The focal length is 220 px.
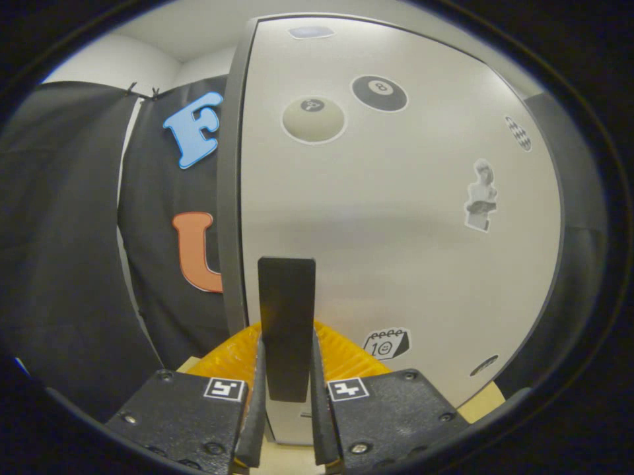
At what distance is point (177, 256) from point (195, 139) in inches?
20.49

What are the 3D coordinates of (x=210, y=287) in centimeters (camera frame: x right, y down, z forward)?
(-35.4, 19.5, 64.4)

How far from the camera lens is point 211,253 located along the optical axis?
64.0cm

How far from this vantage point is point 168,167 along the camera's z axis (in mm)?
653

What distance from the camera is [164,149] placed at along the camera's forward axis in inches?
25.59

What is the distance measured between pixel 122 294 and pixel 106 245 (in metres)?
0.243

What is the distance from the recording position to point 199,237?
643mm

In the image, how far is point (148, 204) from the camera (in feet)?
2.105

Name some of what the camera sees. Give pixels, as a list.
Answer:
- statue bust [481,195]
- calendar sticker [387,343]
- cream ball [314,119]
- black ball [379,93]
- shoe cabinet door [368,202]
- dark upright handle [286,326]

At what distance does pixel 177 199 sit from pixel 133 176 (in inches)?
11.80

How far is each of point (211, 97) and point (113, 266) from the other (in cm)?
89.5

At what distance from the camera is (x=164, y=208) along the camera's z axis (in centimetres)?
64.9

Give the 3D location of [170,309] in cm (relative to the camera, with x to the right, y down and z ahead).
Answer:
(-55.6, 31.7, 64.9)

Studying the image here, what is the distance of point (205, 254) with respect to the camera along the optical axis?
641mm

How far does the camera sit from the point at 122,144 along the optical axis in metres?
0.565
